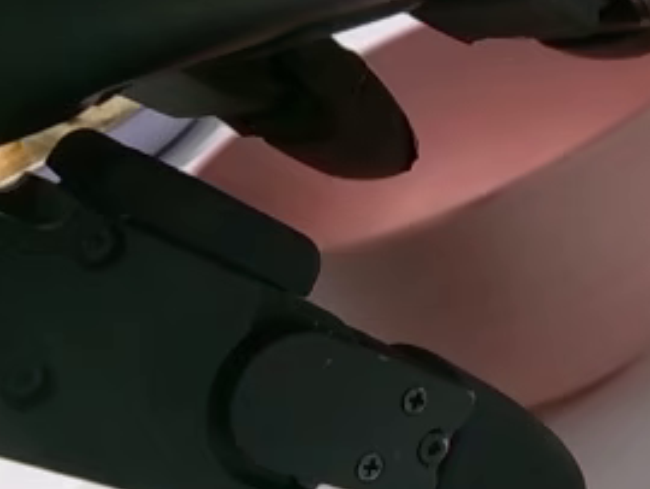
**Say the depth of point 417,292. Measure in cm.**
13.9 centimeters

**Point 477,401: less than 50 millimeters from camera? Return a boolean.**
False

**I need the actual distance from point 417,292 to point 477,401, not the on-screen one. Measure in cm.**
3.4 centimeters

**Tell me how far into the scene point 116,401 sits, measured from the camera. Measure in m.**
0.089 meters

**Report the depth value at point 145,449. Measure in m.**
0.091 meters

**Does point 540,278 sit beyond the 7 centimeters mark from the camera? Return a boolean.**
True

